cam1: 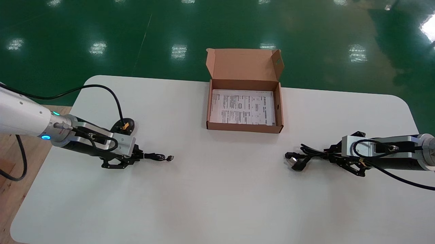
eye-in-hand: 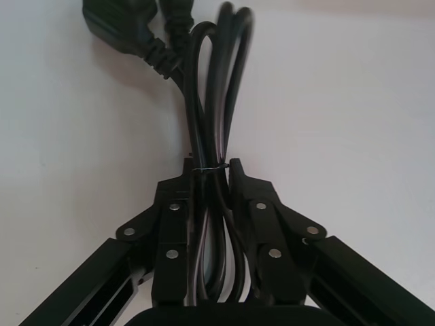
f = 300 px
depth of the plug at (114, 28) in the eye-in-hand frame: 13 centimetres.
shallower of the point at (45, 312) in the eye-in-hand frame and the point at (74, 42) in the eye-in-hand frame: The point at (45, 312) in the eye-in-hand frame.
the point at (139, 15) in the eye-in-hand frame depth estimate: 13 centimetres.
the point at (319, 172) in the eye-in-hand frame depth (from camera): 19 centimetres.
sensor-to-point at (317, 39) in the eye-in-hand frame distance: 19 centimetres.
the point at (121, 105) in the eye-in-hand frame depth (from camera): 15 centimetres.
